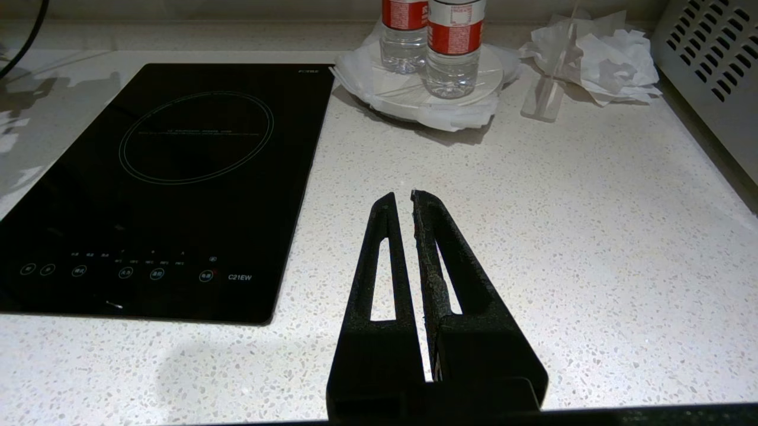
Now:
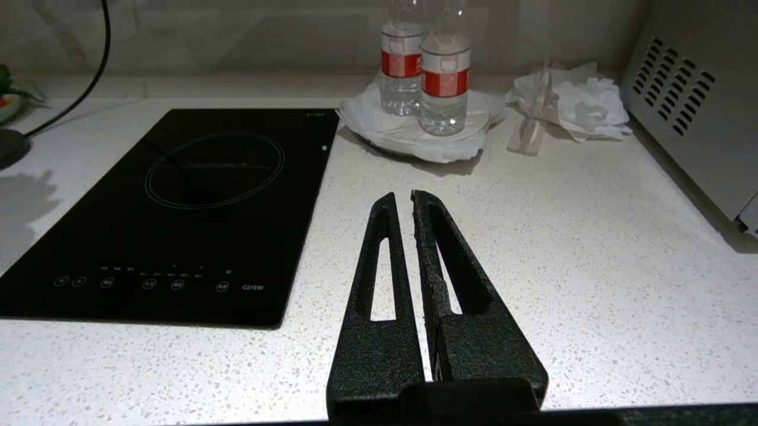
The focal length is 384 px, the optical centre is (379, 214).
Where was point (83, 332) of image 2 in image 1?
[55, 328]
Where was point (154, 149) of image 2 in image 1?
[128, 113]
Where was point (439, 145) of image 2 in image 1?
[446, 111]
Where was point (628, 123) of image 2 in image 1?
[657, 84]
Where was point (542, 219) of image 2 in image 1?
[559, 197]
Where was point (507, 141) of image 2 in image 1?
[522, 103]
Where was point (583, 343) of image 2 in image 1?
[601, 343]
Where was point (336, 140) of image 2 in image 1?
[330, 102]
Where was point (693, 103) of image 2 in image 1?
[742, 63]
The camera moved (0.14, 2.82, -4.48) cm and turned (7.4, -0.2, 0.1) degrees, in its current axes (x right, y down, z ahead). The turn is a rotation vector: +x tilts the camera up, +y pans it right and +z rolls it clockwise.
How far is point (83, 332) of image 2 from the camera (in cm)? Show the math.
In image 1: (55, 328)
Lens distortion: small
Without the rotation = (55, 328) rotated by (-7.4, 0.2, -0.1) degrees = (42, 385)
Shift in y = 385 - 332 = 53 px
Pixels from centre = 385 - 214 = 171 px
Depth = (focal length · move down - pixels from centre · move ahead) / shift = (384 · 2.82 - 171 · (-4.48)) / 53 = (1082.88 - (-766.08)) / 53 = 1848.96 / 53 = 34.9 cm
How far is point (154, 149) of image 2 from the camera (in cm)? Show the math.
In image 1: (128, 113)
Lens distortion: small
Without the rotation = (128, 113) rotated by (-7.4, 0.2, -0.1) degrees = (136, 165)
Shift in x = 136 - 154 = -18 px
Pixels from centre = 136 - 379 = -243 px
Depth = (focal length · move right - pixels from centre · move ahead) / shift = (384 · 0.14 - (-243) · (-4.48)) / (-18) = (53.76 - 1088.64) / (-18) = -1034.88 / (-18) = 57.5 cm
